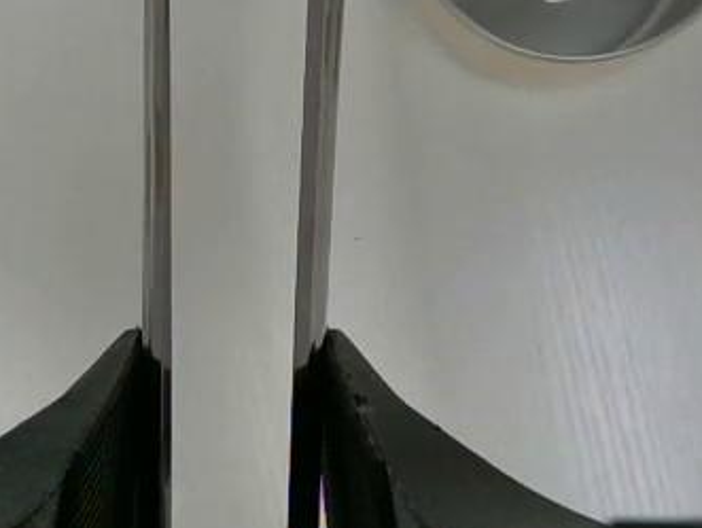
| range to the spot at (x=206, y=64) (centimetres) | 36 |
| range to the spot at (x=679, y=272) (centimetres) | 35 |
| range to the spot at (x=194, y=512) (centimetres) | 37 |
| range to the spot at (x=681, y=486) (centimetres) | 36 |
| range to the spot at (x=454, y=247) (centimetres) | 36 |
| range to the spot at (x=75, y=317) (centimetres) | 37 |
